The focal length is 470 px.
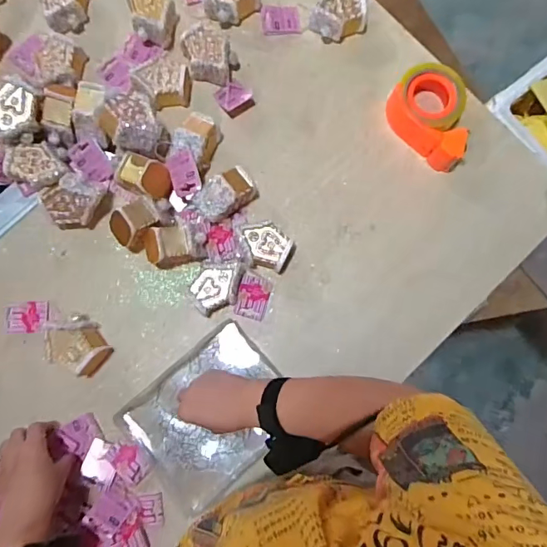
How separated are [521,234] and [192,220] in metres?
0.491

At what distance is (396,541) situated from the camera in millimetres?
270

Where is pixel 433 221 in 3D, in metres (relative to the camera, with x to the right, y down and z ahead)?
(0.240, -0.078, 0.702)

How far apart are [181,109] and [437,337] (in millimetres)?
512

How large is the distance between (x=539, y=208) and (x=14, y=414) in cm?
82.2

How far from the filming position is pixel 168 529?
643mm

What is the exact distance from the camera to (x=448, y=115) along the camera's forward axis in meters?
0.707

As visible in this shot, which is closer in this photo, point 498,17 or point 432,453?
point 432,453

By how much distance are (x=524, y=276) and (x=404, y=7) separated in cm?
61.8

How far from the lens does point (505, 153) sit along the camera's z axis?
717 mm

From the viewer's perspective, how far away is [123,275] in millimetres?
690

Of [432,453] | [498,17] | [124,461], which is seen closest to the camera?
[432,453]

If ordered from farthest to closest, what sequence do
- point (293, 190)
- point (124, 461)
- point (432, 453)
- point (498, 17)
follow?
point (498, 17), point (293, 190), point (124, 461), point (432, 453)

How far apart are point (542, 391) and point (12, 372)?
1355mm

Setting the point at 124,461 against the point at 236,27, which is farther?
the point at 236,27

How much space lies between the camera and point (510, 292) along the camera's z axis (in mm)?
989

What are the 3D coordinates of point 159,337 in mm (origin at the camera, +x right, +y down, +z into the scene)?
(-167, 94, 682)

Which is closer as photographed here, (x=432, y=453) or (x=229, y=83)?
(x=432, y=453)

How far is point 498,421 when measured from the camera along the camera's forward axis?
1.372 m

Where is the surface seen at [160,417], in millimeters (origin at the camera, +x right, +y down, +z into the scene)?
(-161, 205, 665)

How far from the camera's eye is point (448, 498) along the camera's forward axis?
28.4 cm

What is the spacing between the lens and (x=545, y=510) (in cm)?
28.0

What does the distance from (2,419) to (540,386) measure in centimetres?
135.4
